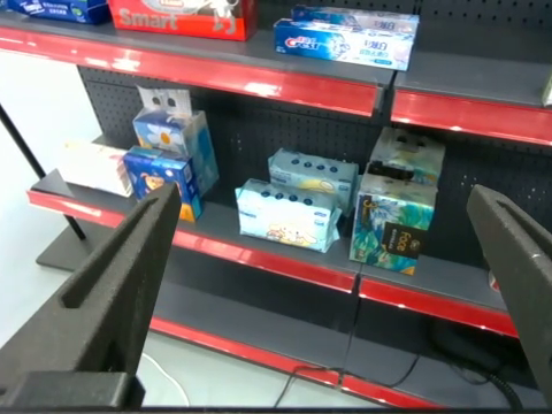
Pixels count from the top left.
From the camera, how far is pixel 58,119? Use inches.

78.3 inches

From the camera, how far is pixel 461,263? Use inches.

30.0 inches

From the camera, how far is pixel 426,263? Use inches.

30.1 inches

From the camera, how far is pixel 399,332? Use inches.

40.6 inches

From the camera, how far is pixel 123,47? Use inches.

23.7 inches

